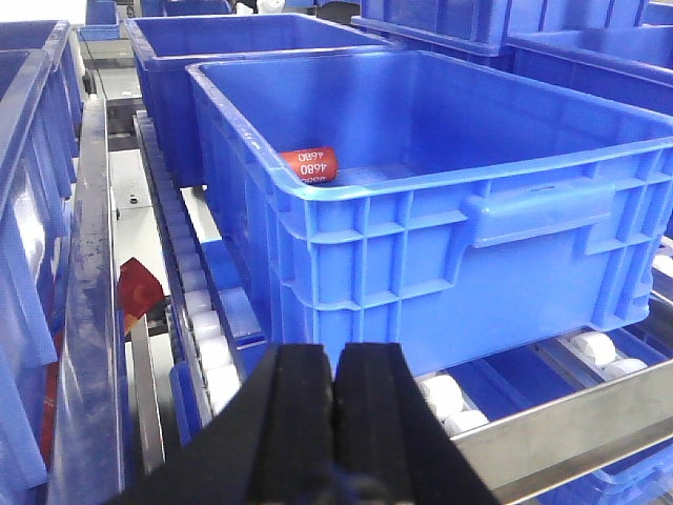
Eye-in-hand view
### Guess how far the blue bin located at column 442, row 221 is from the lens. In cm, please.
roughly 30.8 centimeters

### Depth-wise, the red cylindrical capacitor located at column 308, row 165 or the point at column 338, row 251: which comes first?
the point at column 338, row 251

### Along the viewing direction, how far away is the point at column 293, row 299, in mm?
roughly 341 millimeters

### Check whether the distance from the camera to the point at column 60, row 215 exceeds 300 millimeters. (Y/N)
Y

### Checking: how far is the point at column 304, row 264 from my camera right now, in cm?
roughly 31.1 centimeters

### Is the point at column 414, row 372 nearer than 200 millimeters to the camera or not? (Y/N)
N

